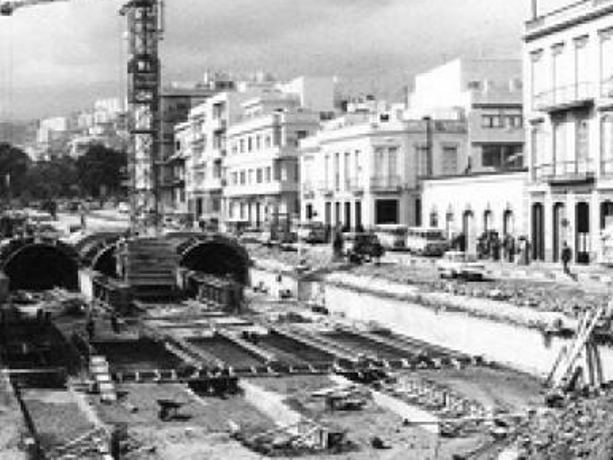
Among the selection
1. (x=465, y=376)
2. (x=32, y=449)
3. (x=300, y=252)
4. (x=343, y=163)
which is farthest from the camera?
(x=343, y=163)

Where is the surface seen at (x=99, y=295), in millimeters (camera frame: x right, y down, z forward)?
(-8658, 2733, 44812)

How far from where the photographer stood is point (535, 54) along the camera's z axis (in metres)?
48.8

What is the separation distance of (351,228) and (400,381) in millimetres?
42712

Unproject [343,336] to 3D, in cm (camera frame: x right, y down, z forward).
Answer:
(121, 354, 3595)

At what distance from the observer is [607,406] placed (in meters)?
18.9

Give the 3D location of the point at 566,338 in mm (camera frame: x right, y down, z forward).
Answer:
(6605, 2761, 27921)

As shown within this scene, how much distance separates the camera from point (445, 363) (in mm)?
29691

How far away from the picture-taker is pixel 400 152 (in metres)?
64.4

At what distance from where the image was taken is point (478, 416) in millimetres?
22811

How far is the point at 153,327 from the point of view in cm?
3760

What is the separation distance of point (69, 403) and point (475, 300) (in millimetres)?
14001

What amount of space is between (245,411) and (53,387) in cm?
547

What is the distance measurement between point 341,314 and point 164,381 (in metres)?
15.4

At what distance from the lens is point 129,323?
126 feet

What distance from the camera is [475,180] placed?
54.4 meters

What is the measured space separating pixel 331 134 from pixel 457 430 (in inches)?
1966

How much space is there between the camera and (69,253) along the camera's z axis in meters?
51.2

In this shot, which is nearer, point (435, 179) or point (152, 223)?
point (435, 179)

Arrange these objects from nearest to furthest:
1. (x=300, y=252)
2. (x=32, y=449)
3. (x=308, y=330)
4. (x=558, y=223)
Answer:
(x=32, y=449)
(x=308, y=330)
(x=558, y=223)
(x=300, y=252)

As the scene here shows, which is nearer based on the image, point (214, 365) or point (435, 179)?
point (214, 365)

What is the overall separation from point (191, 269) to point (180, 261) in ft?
7.04

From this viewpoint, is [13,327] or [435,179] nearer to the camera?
[13,327]
